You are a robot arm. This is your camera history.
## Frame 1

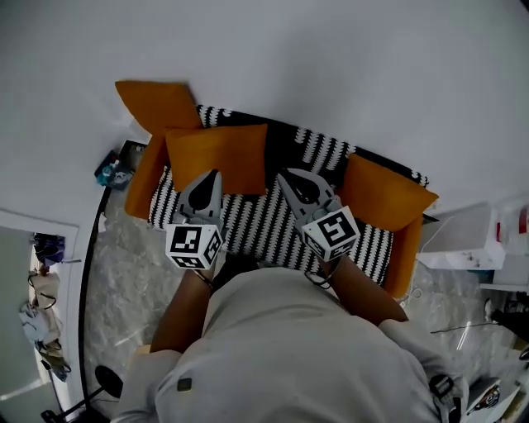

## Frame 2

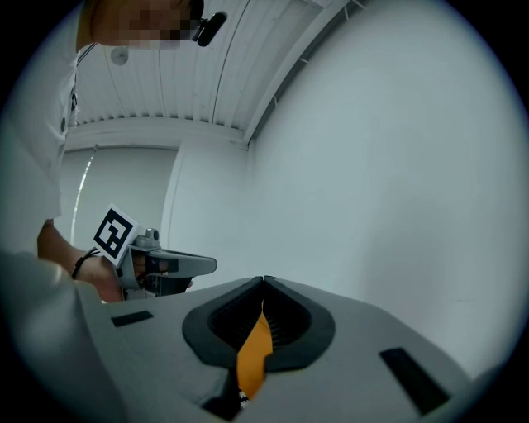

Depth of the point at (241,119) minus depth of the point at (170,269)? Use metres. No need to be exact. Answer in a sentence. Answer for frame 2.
Seen from the camera, the point at (241,119) lies further off than the point at (170,269) by about 1.6 m.
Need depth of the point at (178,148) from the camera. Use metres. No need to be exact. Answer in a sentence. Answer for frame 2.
Relative to the camera, the point at (178,148) sits at a depth of 1.7 m.
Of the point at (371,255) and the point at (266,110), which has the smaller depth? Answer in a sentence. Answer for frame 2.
Of the point at (266,110) and the point at (371,255), the one nearer the lens is the point at (371,255).
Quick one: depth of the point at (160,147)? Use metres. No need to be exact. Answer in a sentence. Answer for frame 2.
The camera sees the point at (160,147) at a depth of 1.5 m.
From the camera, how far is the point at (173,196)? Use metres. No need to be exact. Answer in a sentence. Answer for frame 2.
Along the camera's viewing axis, the point at (173,196) is 1.4 m out.
